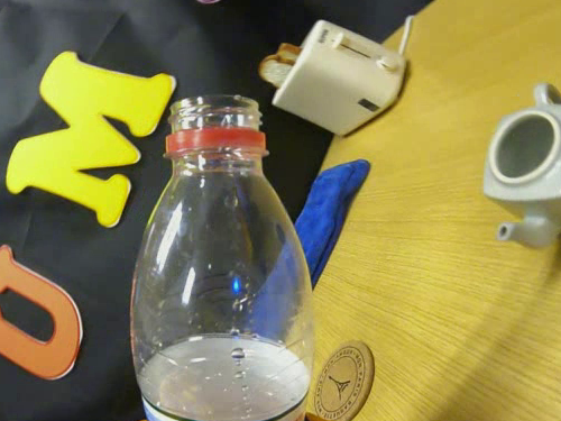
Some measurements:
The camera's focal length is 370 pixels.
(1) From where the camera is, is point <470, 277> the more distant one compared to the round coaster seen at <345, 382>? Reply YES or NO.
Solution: NO
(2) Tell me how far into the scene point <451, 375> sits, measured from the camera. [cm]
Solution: I'd say 19.0 cm.
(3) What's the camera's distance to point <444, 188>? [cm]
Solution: Roughly 30.5 cm.
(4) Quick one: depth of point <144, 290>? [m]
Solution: The depth is 0.099 m.
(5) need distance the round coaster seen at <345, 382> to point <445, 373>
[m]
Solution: About 0.115 m, straight-line.
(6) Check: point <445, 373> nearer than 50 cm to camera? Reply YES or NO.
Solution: YES
